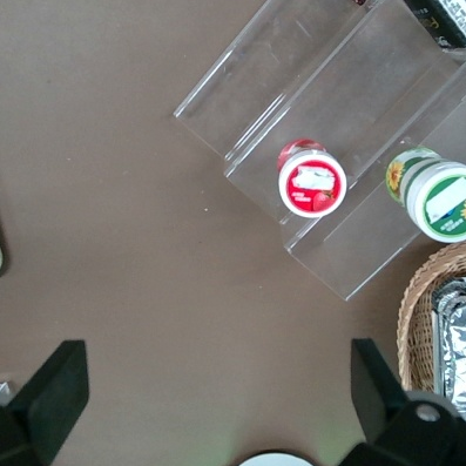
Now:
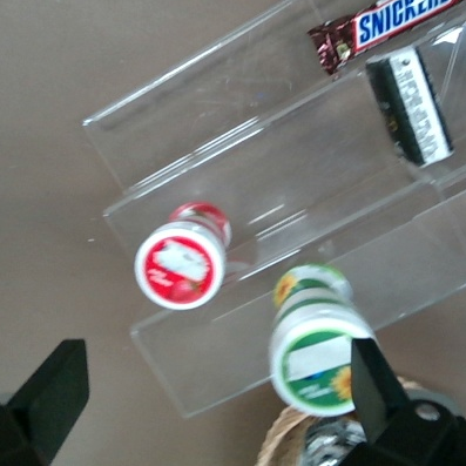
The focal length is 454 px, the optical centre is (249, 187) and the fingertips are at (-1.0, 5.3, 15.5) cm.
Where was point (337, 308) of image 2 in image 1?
[447, 162]
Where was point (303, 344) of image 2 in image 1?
[434, 193]
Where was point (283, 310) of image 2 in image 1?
[404, 184]
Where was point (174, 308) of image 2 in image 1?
[318, 216]
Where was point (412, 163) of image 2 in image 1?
[458, 49]
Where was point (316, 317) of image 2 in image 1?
[436, 173]
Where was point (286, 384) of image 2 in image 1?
[431, 226]
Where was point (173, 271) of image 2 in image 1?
[310, 189]
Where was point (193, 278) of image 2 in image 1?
[326, 189]
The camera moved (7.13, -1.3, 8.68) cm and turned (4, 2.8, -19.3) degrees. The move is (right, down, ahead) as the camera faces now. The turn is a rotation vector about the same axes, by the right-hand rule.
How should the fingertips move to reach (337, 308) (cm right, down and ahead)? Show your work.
Match in image 1: (447, 162)
Lens distortion: small
Corrected for the turn = (447, 162) rotated by (-4, -2.8, 19.3) degrees = (414, 255)
Shift in x = 414 - 337 = 77 px
Pixels from centre = 414 - 249 = 165 px
Depth = (focal length * move right - pixels from centre * move ahead) / shift = (454 * 7.13 - 165 * 8.68) / 77 = (3237.02 - 1432.2) / 77 = 1804.82 / 77 = 23.4 cm
Right of the camera = (x - centre x) * depth / focal length = (337 - 249) * 23.4 / 454 = 4.5 cm
Down from the camera = (y - centre y) * depth / focal length = (308 - 187) * 23.4 / 454 = 6.2 cm
From the fingertips = (right, down, depth) - fingertips = (4.5, 6.2, 23.4) - (-1.0, 5.3, 15.5) = (5.5, 0.9, 7.9) cm
If I closed now, would that point be between the fingertips? no
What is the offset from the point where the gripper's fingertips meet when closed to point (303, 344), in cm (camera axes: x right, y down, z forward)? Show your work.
Match in image 1: (434, 193)
Lens distortion: small
Corrected for the turn = (434, 193) rotated by (-4, -2.8, 19.3) degrees = (393, 280)
Shift in x = 393 - 303 = 90 px
Pixels from centre = 393 - 249 = 144 px
Depth = (focal length * move right - pixels from centre * move ahead) / shift = (454 * 7.13 - 144 * 8.68) / 90 = (3237.02 - 1249.92) / 90 = 1987.1 / 90 = 22.1 cm
Right of the camera = (x - centre x) * depth / focal length = (303 - 249) * 22.1 / 454 = 2.6 cm
Down from the camera = (y - centre y) * depth / focal length = (344 - 187) * 22.1 / 454 = 7.6 cm
From the fingertips = (right, down, depth) - fingertips = (2.6, 7.6, 22.1) - (-1.0, 5.3, 15.5) = (3.6, 2.3, 6.6) cm
If I closed now, would that point be between the fingertips? no
